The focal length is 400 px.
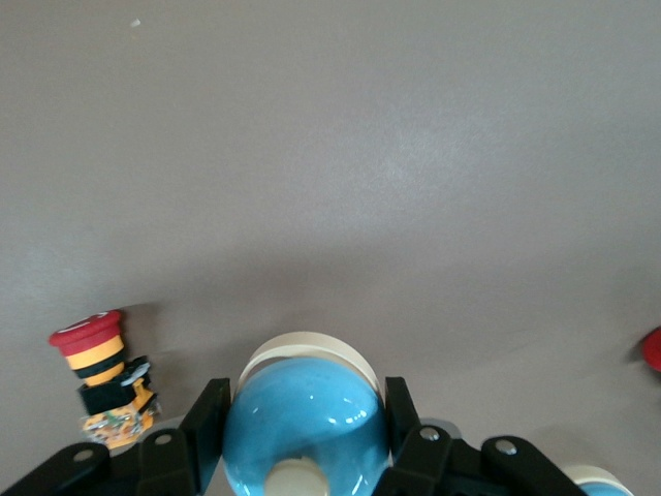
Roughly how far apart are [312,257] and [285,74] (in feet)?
0.375

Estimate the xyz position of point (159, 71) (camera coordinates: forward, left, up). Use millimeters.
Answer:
(245, 107, 110)

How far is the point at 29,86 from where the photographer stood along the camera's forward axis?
0.809 feet

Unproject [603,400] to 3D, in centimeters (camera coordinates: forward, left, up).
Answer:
(26.1, -17.8, -9.9)

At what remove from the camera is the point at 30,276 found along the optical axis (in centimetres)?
25.6

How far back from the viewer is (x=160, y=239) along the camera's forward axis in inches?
10.00

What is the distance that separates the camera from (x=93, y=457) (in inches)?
4.05

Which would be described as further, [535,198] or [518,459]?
[535,198]

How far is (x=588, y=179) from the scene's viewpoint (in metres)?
0.249

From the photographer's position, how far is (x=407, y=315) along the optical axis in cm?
25.7

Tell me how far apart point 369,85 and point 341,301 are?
5.34 inches

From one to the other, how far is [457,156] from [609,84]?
103 millimetres

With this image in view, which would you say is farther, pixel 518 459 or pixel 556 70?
pixel 556 70

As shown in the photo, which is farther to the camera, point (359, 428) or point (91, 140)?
point (91, 140)

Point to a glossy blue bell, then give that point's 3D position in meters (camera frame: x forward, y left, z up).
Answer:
[305, 428], at (0.121, 0.008, -0.054)

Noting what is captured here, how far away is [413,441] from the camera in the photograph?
10.9 centimetres

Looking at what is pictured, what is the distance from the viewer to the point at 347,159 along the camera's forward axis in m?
0.249

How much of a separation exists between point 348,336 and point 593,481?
0.182 meters
